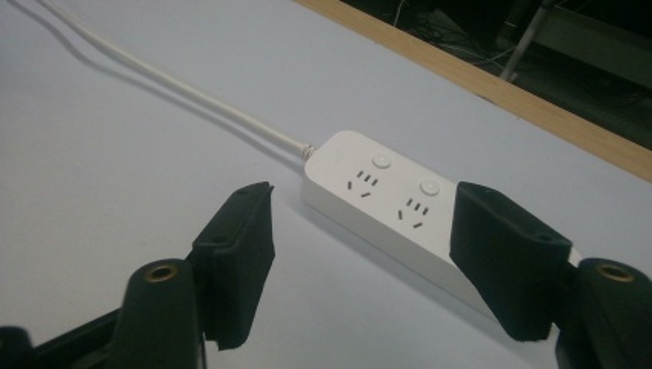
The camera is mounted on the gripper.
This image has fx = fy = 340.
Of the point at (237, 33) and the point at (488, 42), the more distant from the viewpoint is the point at (488, 42).
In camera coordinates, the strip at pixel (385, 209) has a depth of 23.3 centimeters.
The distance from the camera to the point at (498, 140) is 33.8 centimeters.
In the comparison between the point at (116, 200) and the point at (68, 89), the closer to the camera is the point at (116, 200).
